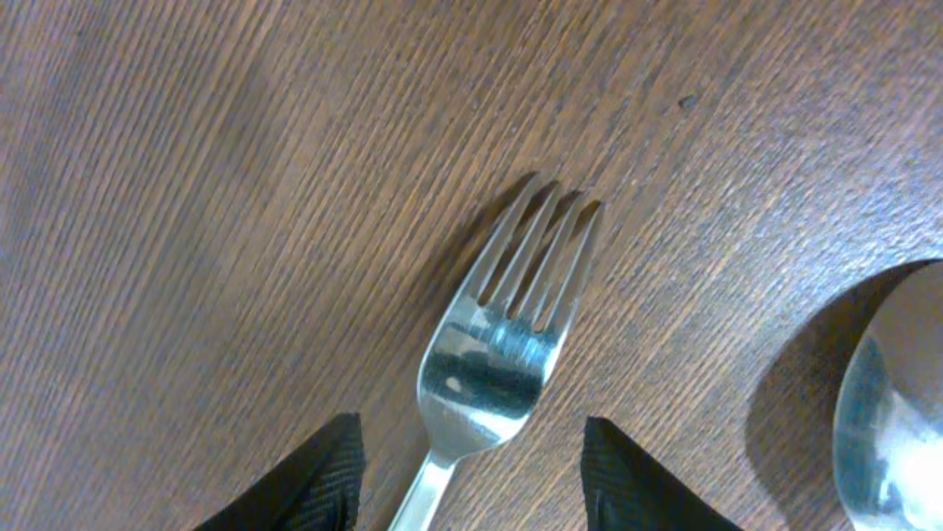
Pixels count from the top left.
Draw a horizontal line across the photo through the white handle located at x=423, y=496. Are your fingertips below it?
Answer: no
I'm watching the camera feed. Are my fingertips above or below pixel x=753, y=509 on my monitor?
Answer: above
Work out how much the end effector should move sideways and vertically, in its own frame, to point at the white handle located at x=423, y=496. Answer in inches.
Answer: left by 0.5 in, down by 1.5 in
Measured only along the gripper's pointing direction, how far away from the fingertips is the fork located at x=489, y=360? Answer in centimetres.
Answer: approx. 2.5 cm
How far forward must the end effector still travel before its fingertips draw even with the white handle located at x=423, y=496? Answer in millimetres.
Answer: approx. 18 mm
